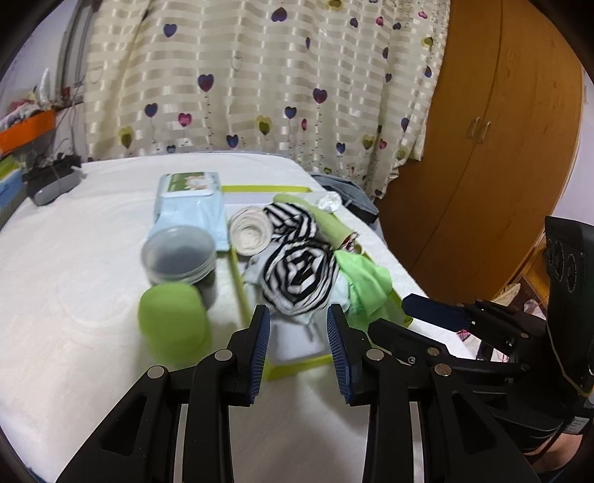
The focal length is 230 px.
Question: For a two-finger grasp, how wide is the black-and-white striped cloth at (297, 277) (millimetres)? Roughly is fine. Just the number.
Answer: 67

